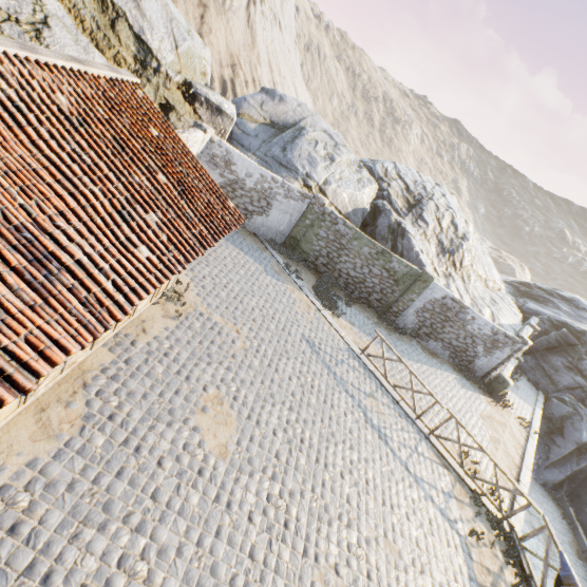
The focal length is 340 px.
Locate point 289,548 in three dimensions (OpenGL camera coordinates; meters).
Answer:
(-0.08, -4.78, -6.62)

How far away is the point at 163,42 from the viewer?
1307 cm

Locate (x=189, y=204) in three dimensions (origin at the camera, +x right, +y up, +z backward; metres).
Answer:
(-2.20, 1.90, -7.03)

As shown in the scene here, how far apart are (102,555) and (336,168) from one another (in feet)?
58.0

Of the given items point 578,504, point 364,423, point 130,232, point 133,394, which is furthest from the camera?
point 578,504

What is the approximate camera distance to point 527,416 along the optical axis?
1849 centimetres

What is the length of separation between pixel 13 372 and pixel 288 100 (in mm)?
21091

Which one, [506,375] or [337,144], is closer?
[506,375]

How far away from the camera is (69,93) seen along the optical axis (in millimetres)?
5689

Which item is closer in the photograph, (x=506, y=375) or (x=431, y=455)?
(x=431, y=455)

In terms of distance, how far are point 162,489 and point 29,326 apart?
13.6 feet

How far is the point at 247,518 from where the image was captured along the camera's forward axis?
21.6ft

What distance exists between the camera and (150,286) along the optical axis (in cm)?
500

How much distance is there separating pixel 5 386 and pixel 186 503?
14.2ft

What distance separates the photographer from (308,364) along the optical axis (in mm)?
11160

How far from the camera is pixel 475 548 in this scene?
9.32 m

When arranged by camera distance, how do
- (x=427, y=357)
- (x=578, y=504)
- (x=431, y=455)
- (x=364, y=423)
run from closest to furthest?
(x=364, y=423) → (x=431, y=455) → (x=427, y=357) → (x=578, y=504)

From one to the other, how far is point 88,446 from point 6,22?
11097mm

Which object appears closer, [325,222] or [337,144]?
[325,222]

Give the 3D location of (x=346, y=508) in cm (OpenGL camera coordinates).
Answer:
(121, -486, -798)

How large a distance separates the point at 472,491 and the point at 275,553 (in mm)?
7636

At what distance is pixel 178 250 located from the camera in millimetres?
6011

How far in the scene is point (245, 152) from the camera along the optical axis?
16.1 metres
